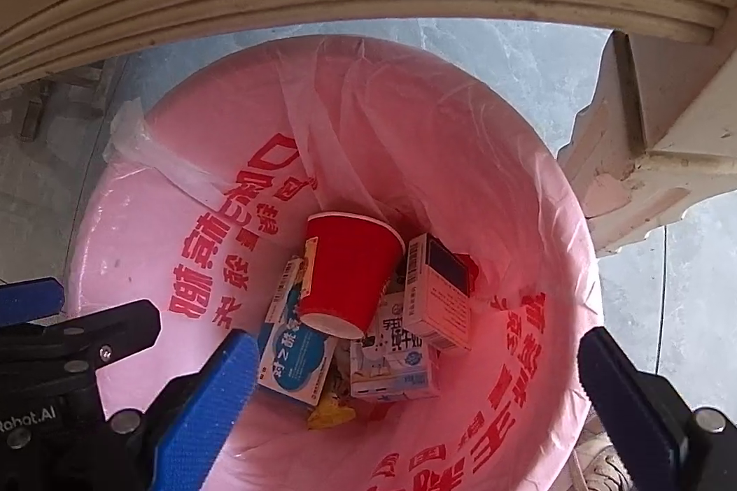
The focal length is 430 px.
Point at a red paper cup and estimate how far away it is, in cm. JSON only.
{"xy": [353, 252], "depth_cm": 32.8}
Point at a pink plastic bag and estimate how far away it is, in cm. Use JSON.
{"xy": [288, 129], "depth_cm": 24.2}
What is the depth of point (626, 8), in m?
0.079
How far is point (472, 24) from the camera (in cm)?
49.1
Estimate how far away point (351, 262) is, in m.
0.325
